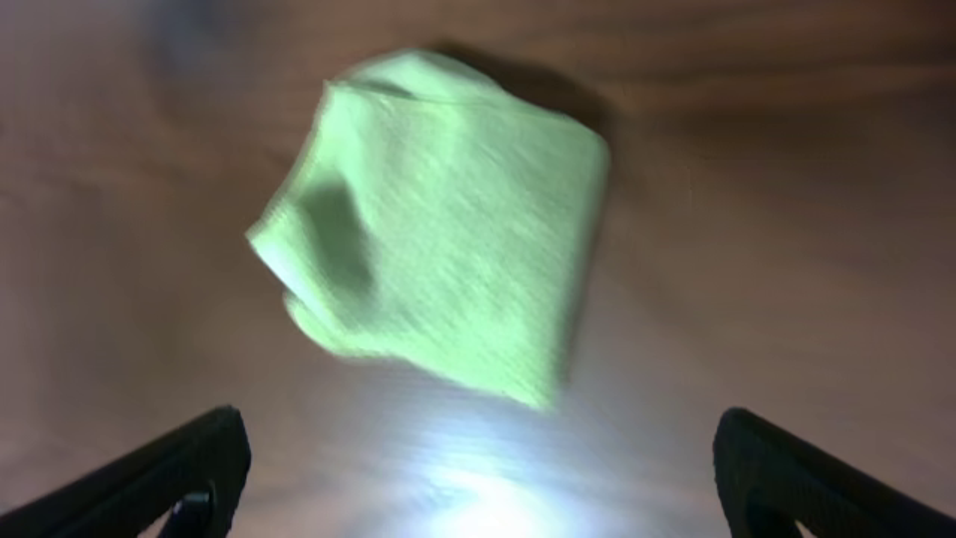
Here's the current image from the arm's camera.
Query: How much further along its pointing direction must the tool tip go to reach the level of the lime-green cloth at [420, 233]?
Result: 0.138 m.
Query: Where is the lime-green cloth left-right relative to the gripper fingers, and how far?
Result: Left by 0.025 m.
